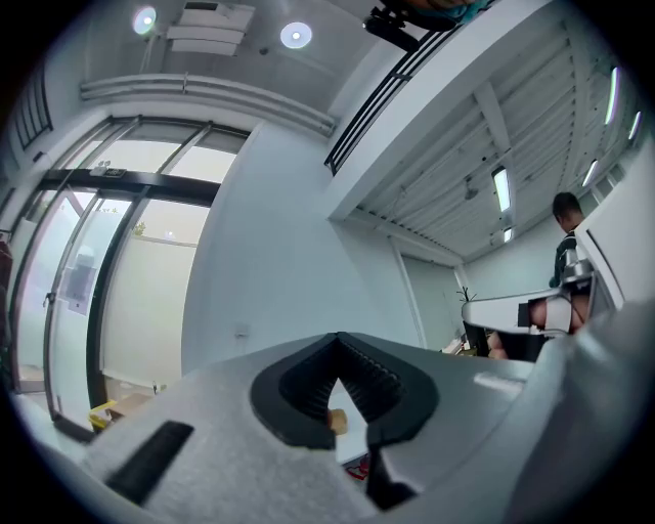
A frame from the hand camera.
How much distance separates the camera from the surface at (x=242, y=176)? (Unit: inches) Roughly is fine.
56 in.
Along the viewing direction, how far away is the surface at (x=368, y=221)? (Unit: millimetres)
2032 mm.
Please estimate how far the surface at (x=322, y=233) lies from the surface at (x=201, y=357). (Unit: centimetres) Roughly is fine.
148 cm.
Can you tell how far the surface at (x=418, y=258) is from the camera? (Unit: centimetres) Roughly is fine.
293 cm.
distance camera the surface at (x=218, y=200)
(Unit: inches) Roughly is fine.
46 in.
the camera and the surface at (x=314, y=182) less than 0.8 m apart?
No.
